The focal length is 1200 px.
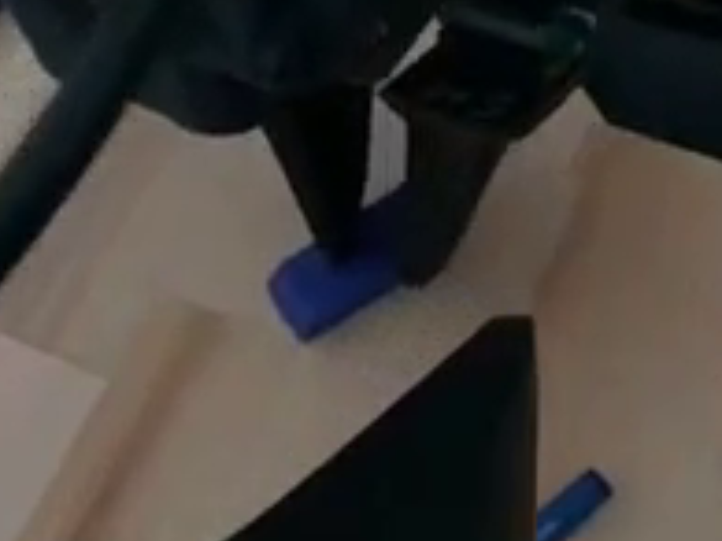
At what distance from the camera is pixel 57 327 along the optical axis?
1.085 ft

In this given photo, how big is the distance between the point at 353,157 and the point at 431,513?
0.751 ft

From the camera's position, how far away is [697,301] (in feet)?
0.91

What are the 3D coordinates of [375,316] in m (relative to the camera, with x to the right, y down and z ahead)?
(0.005, 0.011, 0.302)

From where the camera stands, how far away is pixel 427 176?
0.875ft

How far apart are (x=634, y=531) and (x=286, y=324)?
0.10 metres

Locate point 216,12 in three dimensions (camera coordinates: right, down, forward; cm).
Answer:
(-2.2, -4.0, 19.1)

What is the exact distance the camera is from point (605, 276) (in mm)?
287

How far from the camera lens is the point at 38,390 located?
1.067ft

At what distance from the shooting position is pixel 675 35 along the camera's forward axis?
208mm

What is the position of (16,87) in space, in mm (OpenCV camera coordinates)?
(-100, -55, 371)

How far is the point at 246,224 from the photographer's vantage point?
0.33m

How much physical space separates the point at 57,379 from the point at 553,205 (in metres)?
0.13

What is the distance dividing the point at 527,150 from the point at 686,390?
77 mm

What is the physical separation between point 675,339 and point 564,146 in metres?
0.06

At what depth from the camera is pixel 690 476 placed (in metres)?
0.26

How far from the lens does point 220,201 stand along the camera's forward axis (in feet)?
1.09

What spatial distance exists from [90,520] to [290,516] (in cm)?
24.6
